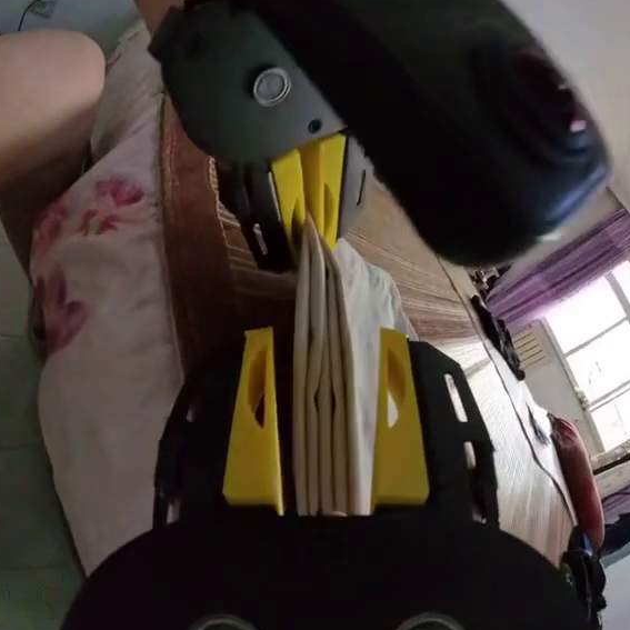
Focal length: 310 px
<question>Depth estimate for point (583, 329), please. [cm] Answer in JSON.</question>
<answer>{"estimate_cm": 338.1}</answer>
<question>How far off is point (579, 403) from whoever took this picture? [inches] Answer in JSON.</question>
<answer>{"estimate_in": 129.2}</answer>
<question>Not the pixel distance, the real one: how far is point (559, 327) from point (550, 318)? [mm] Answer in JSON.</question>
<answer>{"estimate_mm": 186}</answer>
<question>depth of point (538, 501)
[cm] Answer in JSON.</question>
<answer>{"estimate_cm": 74.1}</answer>
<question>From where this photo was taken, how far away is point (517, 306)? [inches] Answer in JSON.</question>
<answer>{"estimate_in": 147.5}</answer>
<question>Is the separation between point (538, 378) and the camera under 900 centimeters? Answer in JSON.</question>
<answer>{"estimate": true}</answer>
